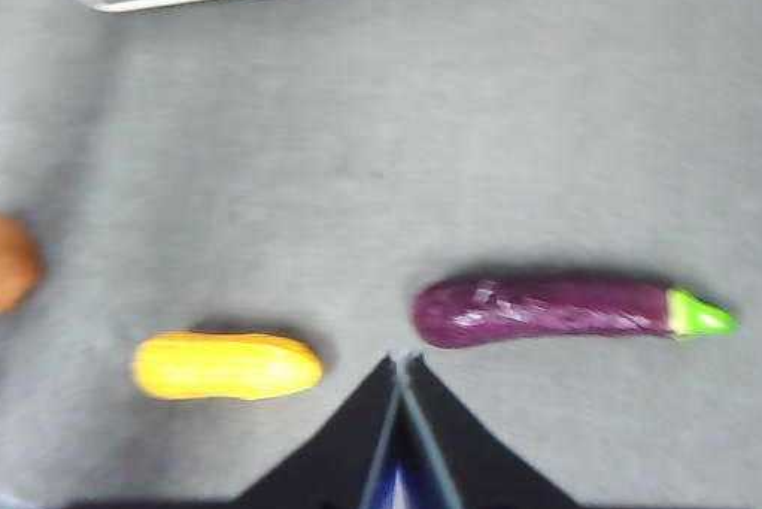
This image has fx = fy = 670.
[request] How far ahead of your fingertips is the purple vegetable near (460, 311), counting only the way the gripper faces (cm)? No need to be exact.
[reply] Estimated 22 cm.
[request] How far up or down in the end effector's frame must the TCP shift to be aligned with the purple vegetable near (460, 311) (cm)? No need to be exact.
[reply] You'd move 10 cm down.
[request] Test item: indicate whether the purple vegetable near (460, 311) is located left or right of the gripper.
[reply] That's right.
